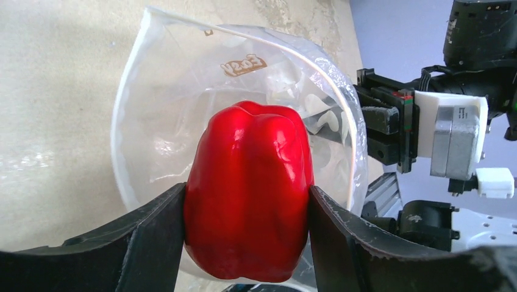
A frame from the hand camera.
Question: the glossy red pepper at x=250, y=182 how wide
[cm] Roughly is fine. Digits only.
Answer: 6

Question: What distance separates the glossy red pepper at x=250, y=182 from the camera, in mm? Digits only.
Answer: 117

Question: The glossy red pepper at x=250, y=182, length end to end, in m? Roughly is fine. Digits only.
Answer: 0.08

